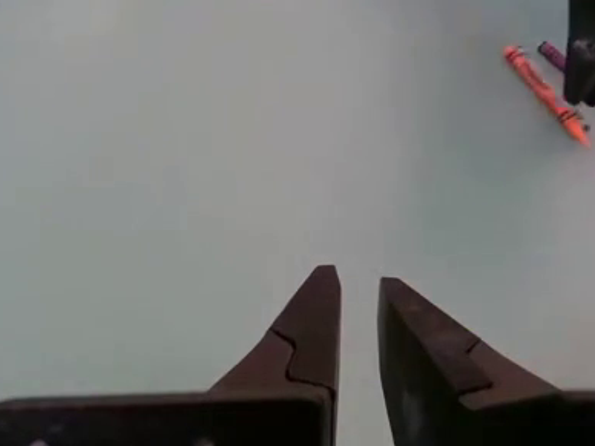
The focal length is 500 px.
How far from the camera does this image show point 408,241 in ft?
0.731

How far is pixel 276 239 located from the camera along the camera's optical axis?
0.206 m

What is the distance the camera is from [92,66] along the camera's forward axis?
9.23 inches

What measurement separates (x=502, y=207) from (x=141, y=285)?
177 mm

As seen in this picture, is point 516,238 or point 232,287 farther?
point 516,238

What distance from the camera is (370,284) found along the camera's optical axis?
8.08 inches

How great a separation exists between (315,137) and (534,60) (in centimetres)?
19.7

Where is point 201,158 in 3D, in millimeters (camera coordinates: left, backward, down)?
(42, -219, -28)

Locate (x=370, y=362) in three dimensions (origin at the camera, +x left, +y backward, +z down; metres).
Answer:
(-0.027, -0.186, 0.052)

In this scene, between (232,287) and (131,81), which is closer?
(232,287)

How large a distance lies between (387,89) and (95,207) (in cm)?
17.0

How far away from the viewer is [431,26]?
0.330 metres

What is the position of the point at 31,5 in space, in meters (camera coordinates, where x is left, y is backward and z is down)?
(0.131, -0.247, -0.107)

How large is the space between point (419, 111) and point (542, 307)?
123mm

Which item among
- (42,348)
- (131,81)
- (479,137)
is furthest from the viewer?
(479,137)

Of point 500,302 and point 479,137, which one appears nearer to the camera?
point 500,302

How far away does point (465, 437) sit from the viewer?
6.2cm

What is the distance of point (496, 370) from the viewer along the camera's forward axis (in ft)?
0.212

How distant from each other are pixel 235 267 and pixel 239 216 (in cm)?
2.4

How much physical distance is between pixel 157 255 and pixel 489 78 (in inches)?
9.45

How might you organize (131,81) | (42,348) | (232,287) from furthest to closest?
(131,81)
(232,287)
(42,348)

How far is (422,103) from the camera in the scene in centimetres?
28.2

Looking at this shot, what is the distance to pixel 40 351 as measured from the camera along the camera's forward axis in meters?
0.161
